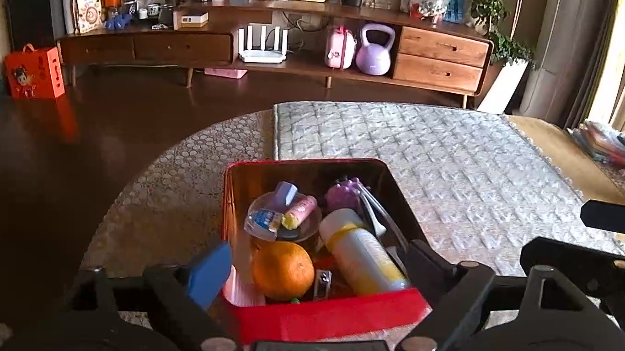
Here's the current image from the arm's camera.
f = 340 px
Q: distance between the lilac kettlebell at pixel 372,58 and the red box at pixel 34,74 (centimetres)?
202.1 cm
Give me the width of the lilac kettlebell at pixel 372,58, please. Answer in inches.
5.8 in
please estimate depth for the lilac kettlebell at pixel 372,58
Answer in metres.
1.685 m
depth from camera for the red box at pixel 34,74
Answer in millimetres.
1499 mm
